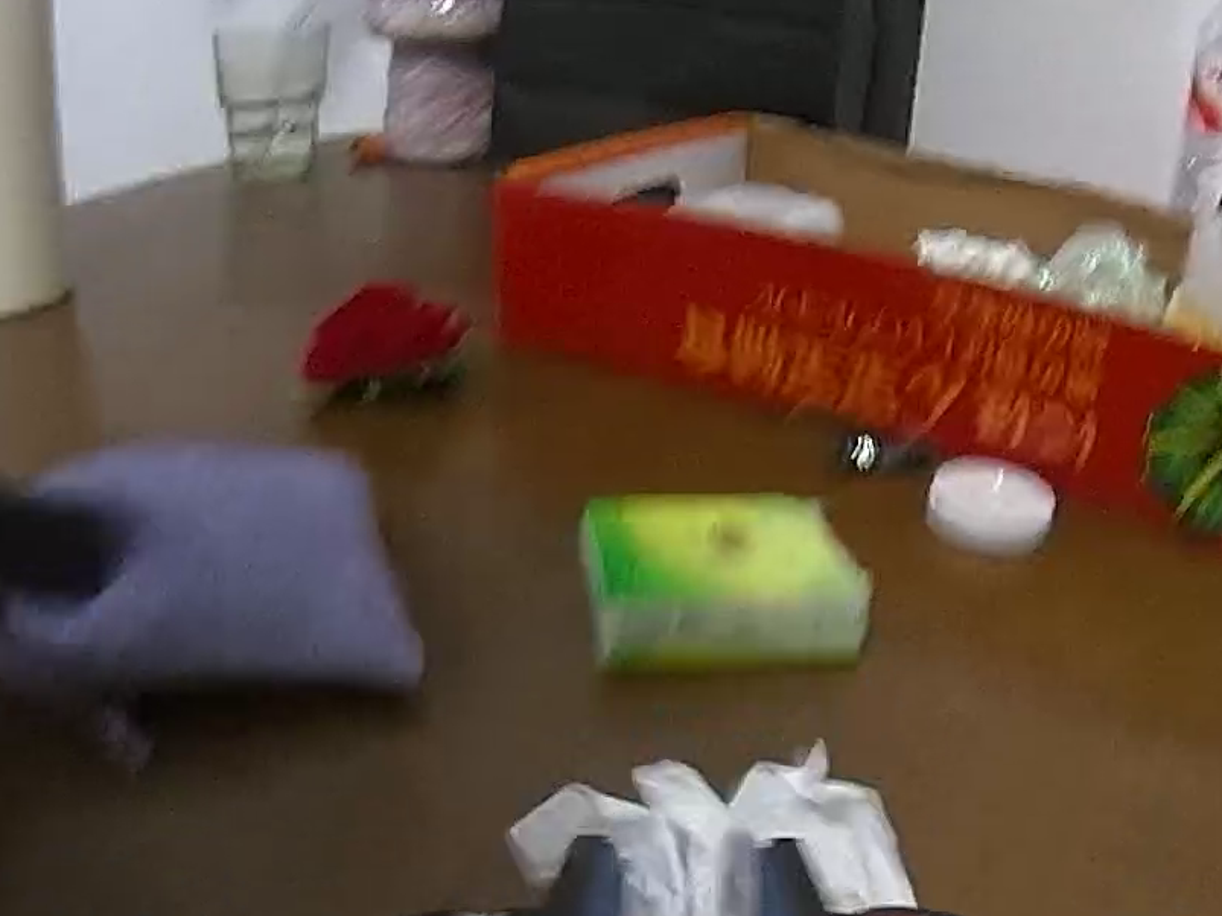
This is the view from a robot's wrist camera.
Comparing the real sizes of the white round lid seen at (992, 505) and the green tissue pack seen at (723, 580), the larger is the green tissue pack.
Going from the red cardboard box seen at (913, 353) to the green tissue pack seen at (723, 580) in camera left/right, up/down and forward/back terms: 2.6 inches to the left, 3.0 inches down and 3.6 inches back.
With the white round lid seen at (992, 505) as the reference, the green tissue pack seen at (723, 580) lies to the left in the picture.
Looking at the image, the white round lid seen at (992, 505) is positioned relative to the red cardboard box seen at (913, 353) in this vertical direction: down.
